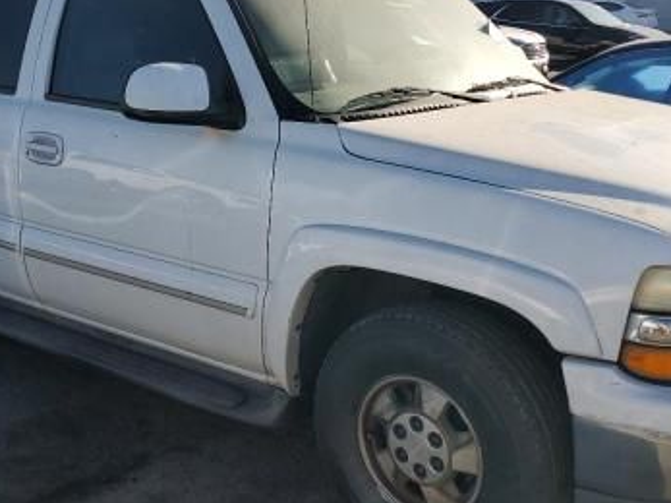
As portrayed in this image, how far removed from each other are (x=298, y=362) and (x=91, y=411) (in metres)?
1.45

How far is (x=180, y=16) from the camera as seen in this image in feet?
12.0

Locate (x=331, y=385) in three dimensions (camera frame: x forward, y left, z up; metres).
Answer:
(3.28, 0.01, -0.44)

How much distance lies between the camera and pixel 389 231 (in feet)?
9.96

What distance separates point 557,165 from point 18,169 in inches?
87.8

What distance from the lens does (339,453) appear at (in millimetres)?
3350

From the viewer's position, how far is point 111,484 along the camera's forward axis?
383 centimetres

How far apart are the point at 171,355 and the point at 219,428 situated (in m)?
0.64

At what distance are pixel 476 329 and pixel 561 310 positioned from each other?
30 centimetres

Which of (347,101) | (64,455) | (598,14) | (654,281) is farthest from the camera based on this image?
(598,14)

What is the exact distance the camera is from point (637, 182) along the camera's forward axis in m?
2.88

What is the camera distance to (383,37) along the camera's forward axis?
3828 mm

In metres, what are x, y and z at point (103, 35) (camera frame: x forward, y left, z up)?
(3.89, 0.90, 0.83)

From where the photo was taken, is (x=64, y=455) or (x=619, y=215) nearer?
(x=619, y=215)

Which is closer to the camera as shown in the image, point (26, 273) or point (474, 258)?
point (474, 258)

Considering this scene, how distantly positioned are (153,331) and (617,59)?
439cm

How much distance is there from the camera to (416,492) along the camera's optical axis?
327 centimetres

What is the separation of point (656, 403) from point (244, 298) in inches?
56.1

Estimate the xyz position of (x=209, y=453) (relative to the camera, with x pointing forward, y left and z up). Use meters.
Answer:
(4.12, 0.52, -0.83)

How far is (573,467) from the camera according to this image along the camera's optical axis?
291 centimetres

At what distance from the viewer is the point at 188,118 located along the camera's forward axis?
3.41 m

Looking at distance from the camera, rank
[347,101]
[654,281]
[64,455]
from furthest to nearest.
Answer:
[64,455] > [347,101] > [654,281]
